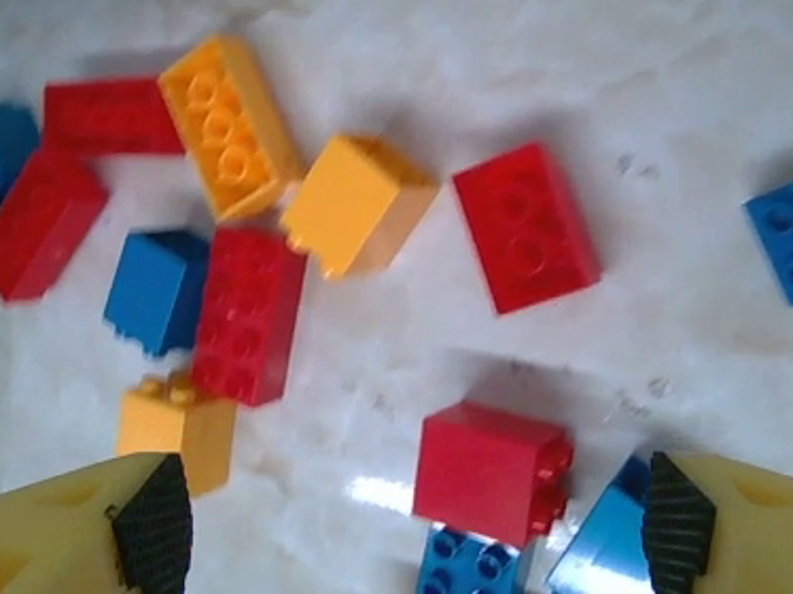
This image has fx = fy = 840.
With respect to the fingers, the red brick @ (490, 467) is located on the right.
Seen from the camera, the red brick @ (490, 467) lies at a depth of 254 mm.
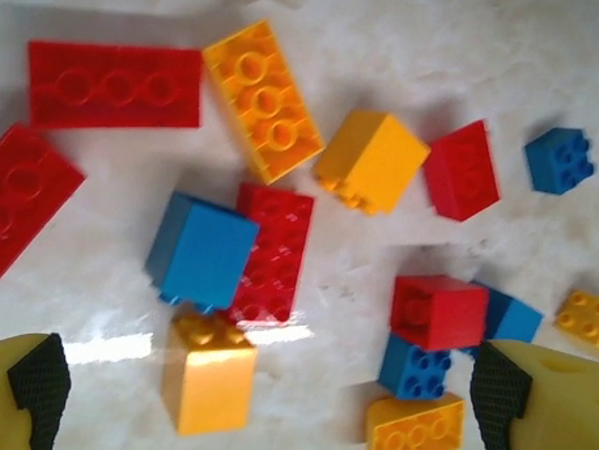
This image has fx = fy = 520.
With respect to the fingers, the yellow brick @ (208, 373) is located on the left.
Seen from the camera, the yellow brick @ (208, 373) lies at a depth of 216 mm.
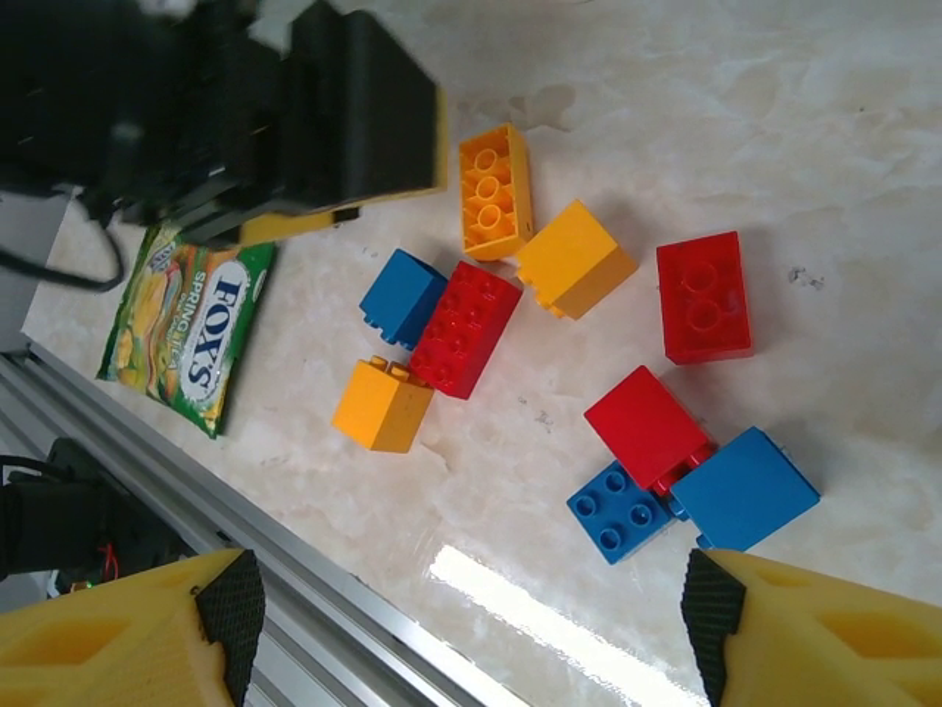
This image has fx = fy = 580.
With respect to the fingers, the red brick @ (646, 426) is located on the right.
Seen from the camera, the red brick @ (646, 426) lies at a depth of 222 mm.
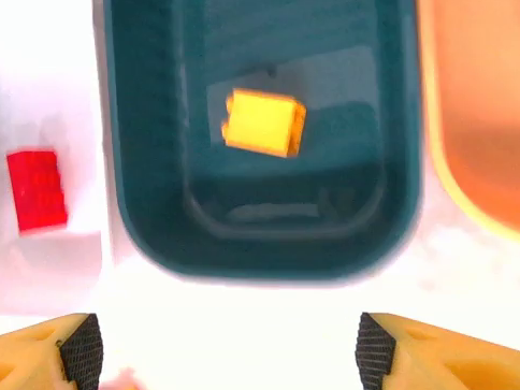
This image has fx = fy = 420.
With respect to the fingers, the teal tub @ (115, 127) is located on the left.
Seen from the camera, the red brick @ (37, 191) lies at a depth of 320 mm.
